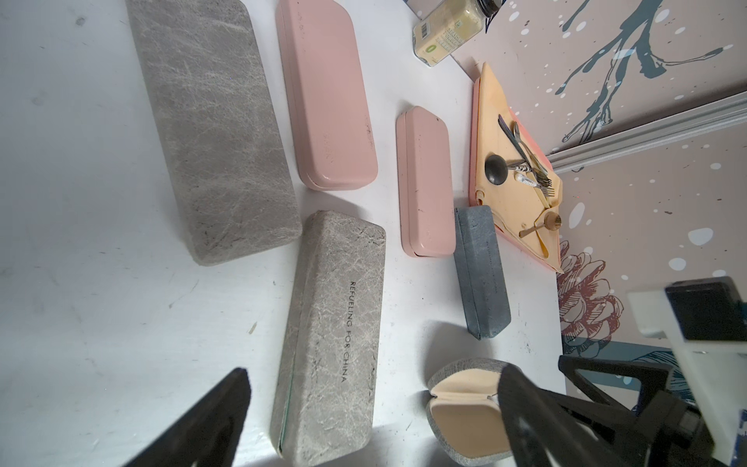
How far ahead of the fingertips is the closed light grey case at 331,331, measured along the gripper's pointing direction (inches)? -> 2.9
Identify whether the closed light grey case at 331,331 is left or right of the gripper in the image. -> left
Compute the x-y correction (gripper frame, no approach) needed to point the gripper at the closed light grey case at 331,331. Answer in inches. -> left by 1.1 / down by 2.2
